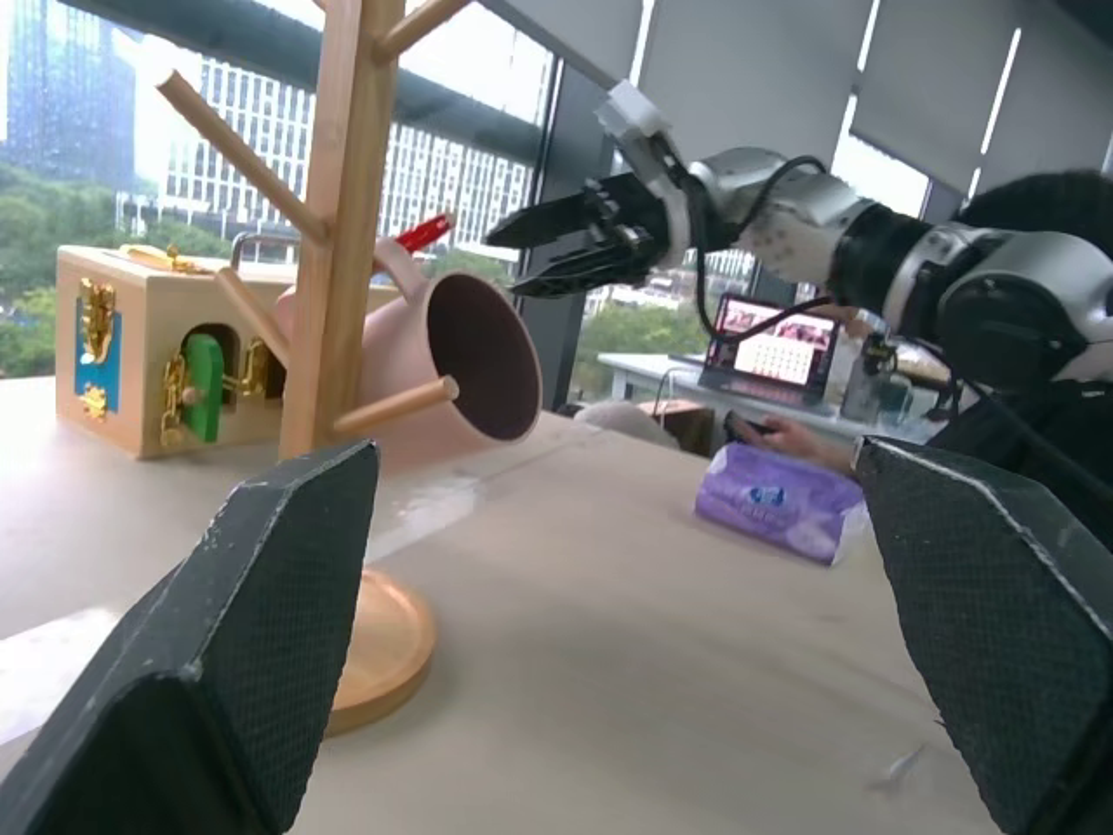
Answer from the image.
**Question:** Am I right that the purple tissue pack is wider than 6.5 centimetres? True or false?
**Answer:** true

